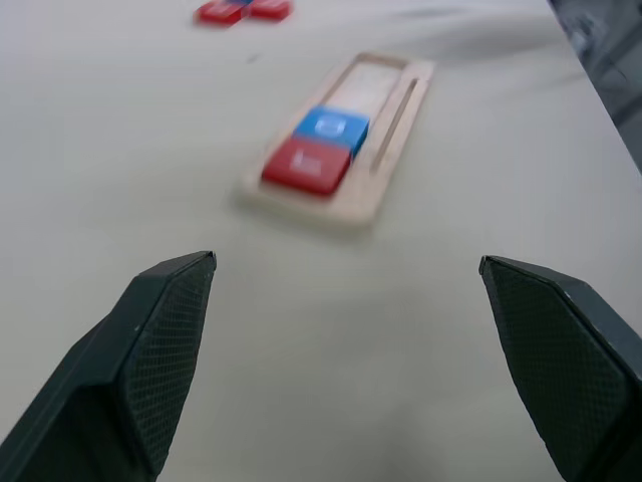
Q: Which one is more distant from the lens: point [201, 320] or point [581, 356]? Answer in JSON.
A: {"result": "point [201, 320]"}
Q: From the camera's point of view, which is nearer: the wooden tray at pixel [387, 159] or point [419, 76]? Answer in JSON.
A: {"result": "wooden tray at pixel [387, 159]"}
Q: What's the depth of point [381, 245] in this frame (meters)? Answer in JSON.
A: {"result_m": 0.161}
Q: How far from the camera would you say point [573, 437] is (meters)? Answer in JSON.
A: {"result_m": 0.067}
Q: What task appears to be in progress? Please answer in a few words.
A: Placing lettered blocks in a tray
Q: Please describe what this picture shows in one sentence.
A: Two dark gripper fingers are open above a pale tabletop, on which a wooden tray holds a red block and a blue block, with further red and blue pieces visible near the top edge.
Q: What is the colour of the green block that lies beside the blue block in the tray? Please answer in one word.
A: Red
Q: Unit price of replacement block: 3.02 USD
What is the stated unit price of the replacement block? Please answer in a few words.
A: 3.02 USD
